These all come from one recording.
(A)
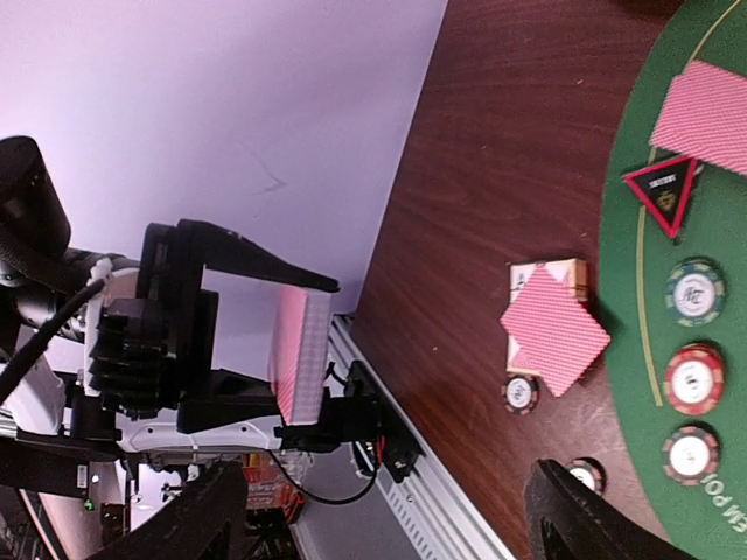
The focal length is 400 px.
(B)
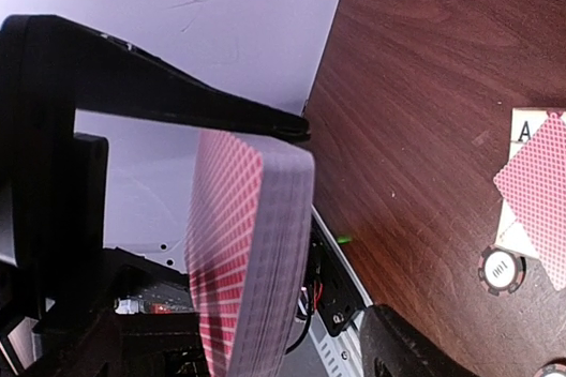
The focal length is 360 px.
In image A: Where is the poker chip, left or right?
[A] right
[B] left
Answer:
A
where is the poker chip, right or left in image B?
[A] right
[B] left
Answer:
A
